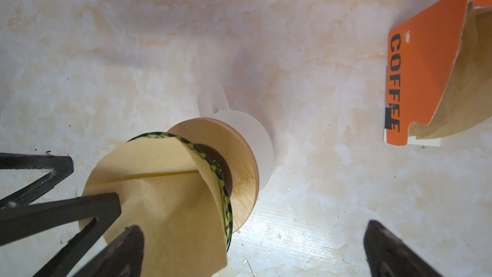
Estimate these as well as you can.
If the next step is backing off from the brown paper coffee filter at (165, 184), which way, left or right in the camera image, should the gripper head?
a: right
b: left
a

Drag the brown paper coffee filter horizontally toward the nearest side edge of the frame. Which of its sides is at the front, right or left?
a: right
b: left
b

